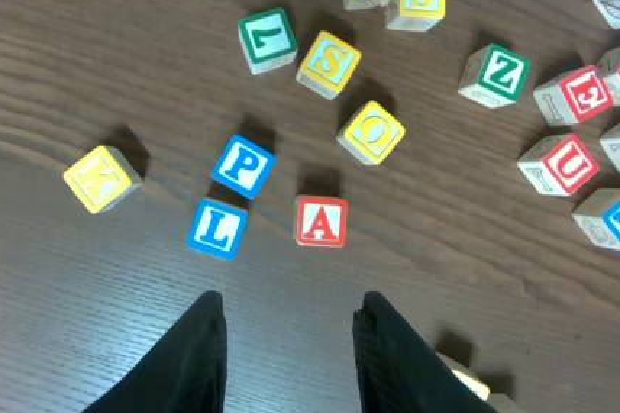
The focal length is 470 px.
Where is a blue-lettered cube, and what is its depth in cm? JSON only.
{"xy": [246, 161], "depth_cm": 28.5}
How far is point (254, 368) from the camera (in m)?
0.311
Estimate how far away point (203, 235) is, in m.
0.281
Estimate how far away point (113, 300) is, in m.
0.305
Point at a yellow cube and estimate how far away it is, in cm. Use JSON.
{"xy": [415, 12], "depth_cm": 29.8}
